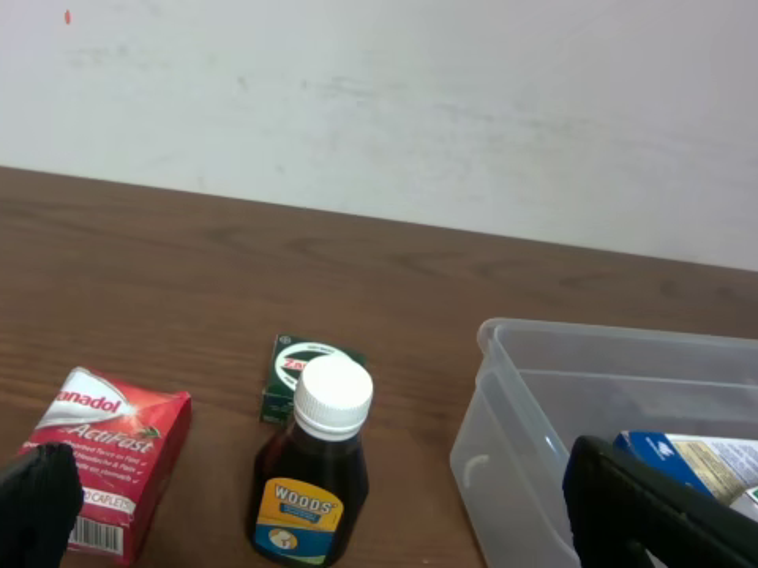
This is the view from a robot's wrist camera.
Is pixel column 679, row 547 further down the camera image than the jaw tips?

Yes.

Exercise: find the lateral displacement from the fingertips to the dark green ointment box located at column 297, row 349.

0.9 cm left.

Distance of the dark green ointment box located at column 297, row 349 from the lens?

34.5 cm.

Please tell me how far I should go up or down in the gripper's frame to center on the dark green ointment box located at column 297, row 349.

11.8 cm down.

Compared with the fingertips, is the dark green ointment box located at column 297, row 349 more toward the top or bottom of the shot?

Top.

